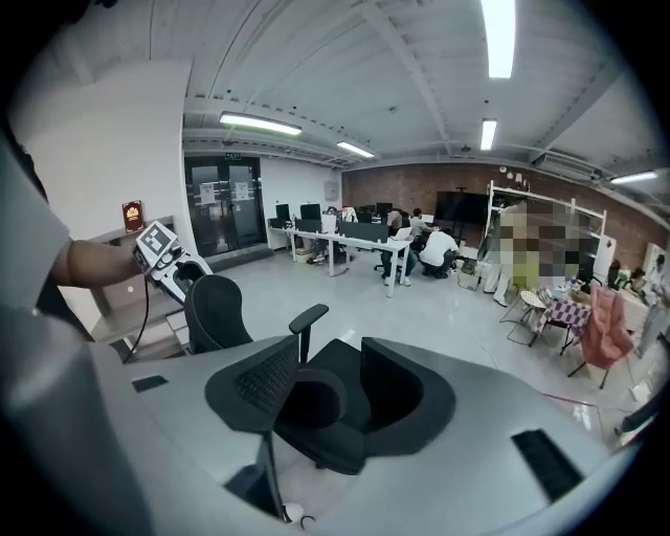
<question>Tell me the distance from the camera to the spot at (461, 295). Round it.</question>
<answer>Estimated at 2.1 meters.</answer>
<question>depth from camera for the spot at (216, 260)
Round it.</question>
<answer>3.4 meters from the camera.</answer>
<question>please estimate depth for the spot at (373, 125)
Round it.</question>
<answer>The depth is 2.4 meters.</answer>
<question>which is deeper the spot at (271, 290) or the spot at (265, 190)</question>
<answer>The spot at (265, 190), it's more distant.</answer>
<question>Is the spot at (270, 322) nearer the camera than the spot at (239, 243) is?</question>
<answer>yes</answer>
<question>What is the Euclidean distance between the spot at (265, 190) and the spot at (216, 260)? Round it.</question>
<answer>roughly 2.2 meters</answer>
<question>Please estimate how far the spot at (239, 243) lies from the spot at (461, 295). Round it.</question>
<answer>approx 4.9 meters</answer>
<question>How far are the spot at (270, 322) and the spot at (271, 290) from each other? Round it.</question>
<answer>About 0.8 meters apart.</answer>
